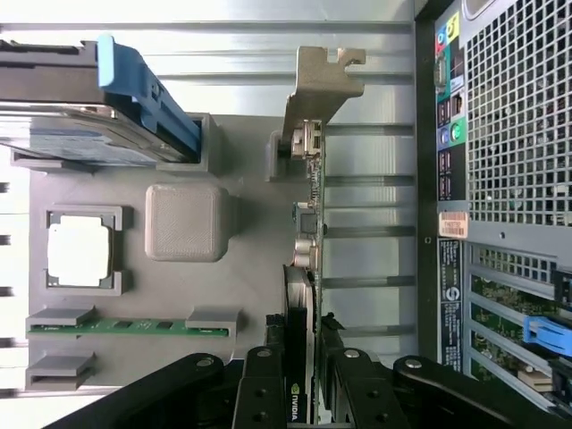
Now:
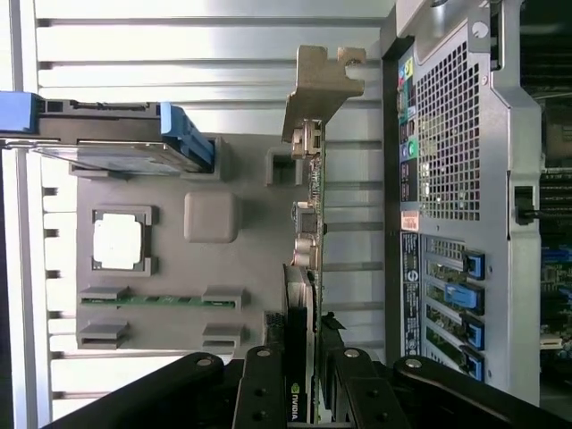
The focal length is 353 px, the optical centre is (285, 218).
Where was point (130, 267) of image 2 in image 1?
[96, 284]
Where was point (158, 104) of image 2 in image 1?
[97, 43]
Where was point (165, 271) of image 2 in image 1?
[141, 288]
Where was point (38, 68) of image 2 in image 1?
out of view
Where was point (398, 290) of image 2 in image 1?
[434, 311]
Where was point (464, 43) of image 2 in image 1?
out of view
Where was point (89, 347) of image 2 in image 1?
[40, 387]
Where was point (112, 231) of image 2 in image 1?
[72, 237]
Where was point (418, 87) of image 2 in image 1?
[469, 49]
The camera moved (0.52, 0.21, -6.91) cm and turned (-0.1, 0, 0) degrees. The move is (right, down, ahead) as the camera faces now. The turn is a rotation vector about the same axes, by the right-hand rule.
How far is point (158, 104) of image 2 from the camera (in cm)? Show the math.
Match in image 1: (97, 43)
Lens distortion: small
Corrected for the turn = (97, 43) rotated by (0.1, 0, 0) degrees = (97, 42)
Disparity in y = 42 − 104 = -62 px
Pixels from centre = 42 − 218 = -176 px
Depth = (focal length × move down − pixels from centre × move ahead) / disparity = (353 × 0.21 − (-176) × (-6.91)) / (-62) = (74.13 − 1216.16) / (-62) = -1142.03 / (-62) = 18.4 cm
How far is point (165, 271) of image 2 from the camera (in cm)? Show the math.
Match in image 1: (141, 288)
Lens distortion: small
Corrected for the turn = (141, 288) rotated by (0.1, 0, 0) degrees = (141, 287)
Disparity in x = 141 − 165 = -24 px
Pixels from centre = 141 − 285 = -144 px
Depth = (focal length × move right − pixels from centre × move ahead) / disparity = (353 × 0.52 − (-144) × (-6.91)) / (-24) = (183.56 − 995.04) / (-24) = -811.48 / (-24) = 33.8 cm
